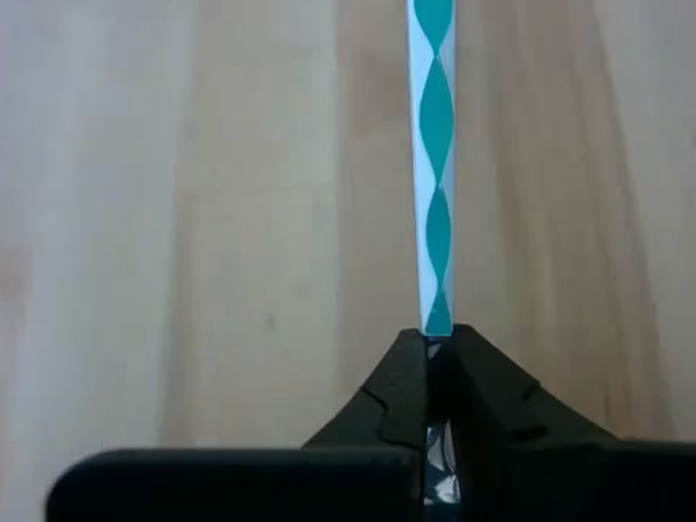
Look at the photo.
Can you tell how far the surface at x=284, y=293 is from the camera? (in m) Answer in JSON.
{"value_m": 0.128}
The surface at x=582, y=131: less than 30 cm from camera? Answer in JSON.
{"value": true}
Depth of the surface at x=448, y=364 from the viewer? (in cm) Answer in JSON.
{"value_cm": 8.6}
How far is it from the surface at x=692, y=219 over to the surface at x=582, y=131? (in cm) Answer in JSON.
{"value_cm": 3.7}
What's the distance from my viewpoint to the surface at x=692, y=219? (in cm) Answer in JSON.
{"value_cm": 11.4}
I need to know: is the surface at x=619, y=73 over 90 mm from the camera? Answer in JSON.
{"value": true}
